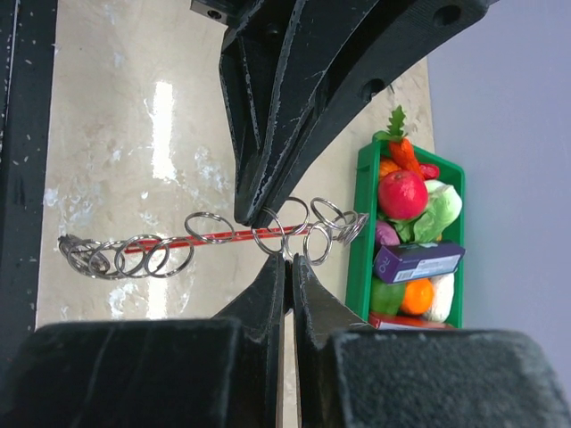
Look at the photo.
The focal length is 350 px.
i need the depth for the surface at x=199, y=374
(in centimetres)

3

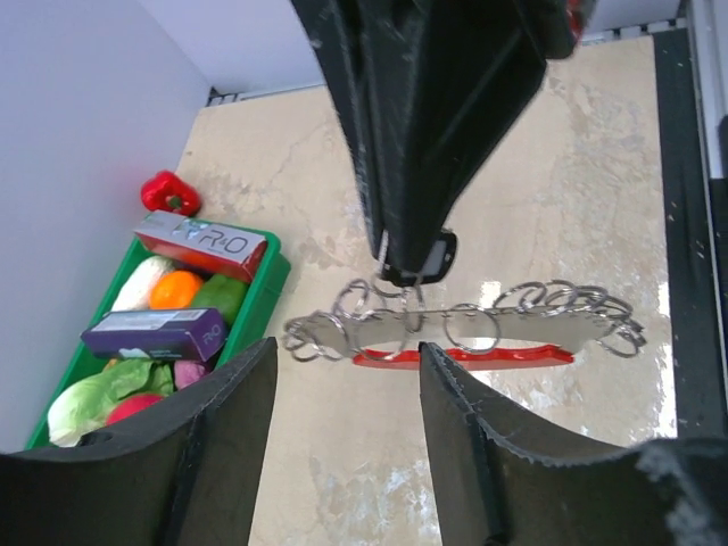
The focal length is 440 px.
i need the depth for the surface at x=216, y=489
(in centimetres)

9

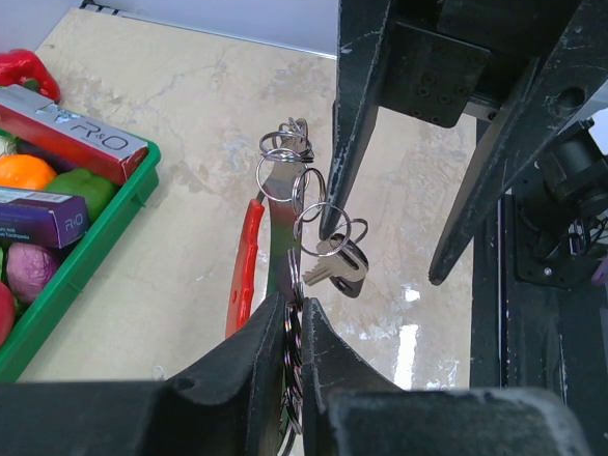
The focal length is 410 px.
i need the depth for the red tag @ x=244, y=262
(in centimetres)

21

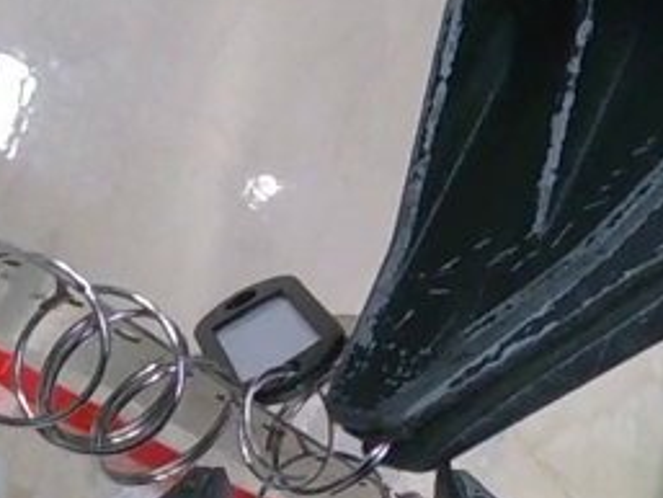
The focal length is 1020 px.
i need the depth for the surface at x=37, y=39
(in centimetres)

36

